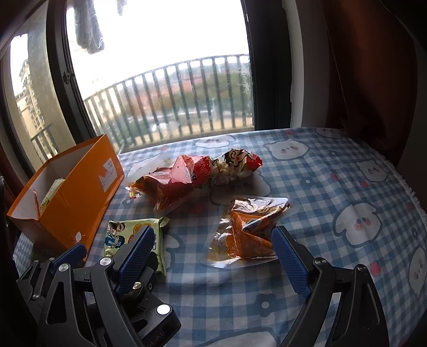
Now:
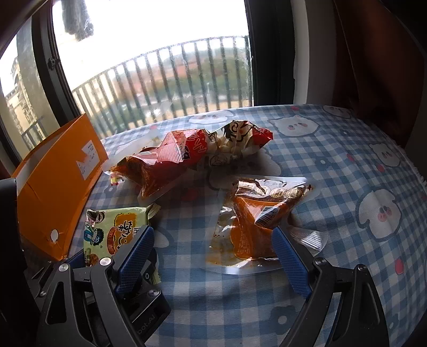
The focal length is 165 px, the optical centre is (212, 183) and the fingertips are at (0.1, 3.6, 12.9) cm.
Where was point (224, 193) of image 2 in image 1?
[224, 208]
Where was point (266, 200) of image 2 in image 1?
[253, 214]
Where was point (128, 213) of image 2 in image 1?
[144, 224]
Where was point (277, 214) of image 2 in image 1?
[259, 225]
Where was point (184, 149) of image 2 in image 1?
[192, 172]
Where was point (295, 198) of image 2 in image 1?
[276, 214]
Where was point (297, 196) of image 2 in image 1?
[278, 212]
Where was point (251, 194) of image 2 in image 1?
[243, 209]
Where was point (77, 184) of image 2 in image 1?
[98, 195]
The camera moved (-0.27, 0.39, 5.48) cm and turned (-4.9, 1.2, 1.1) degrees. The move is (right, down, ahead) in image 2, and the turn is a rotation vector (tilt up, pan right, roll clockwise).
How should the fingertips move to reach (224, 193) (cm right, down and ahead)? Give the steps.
In image 1: (224, 208)
Lens distortion: small
With the camera's turn undone = (224, 208) rotated by (4.9, -1.2, -1.1) degrees = (221, 193)
Shift in x = 221 − 224 = -3 px, too small to triangulate
Depth by eye ≈ 19.6 cm
Right of the camera = (x − centre x) × depth ÷ focal length = (224 − 212) × 19.6 ÷ 165 = 1.4 cm
Down from the camera = (y − centre y) × depth ÷ focal length = (193 − 183) × 19.6 ÷ 165 = 1.2 cm
Offset = (right, down, depth) − fingertips = (1.4, 1.2, 19.6) − (0.1, 3.6, 12.9) = (1.3, -2.4, 6.7) cm
Would closing now pinch that exact spot? no
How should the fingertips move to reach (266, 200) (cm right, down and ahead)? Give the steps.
In image 1: (253, 214)
Lens distortion: small
With the camera's turn undone = (253, 214) rotated by (4.9, -1.2, -1.1) degrees = (249, 199)
Shift in x = 249 − 266 = -17 px
Pixels from centre = 249 − 212 = 37 px
Depth = (focal length × move right − pixels from centre × move ahead) ÷ shift = (165 × (-0.27) − 37 × 5.48) ÷ (-17) = (-44.55 − 202.76) ÷ (-17) = -247.31 ÷ (-17) = 14.5 cm
Right of the camera ≈ 4.9 cm
Down from the camera ≈ 1.6 cm
Offset = (right, down, depth) − fingertips = (4.9, 1.6, 14.5) − (0.1, 3.6, 12.9) = (4.8, -2.0, 1.6) cm
Would closing now pinch that exact spot? no
